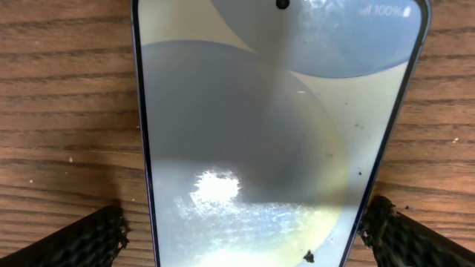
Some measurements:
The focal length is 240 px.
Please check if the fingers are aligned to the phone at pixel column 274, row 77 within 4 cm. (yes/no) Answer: No.
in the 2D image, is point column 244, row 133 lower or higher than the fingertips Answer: Higher.
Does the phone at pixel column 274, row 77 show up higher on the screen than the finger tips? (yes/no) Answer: Yes.
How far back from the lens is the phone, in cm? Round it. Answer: 7
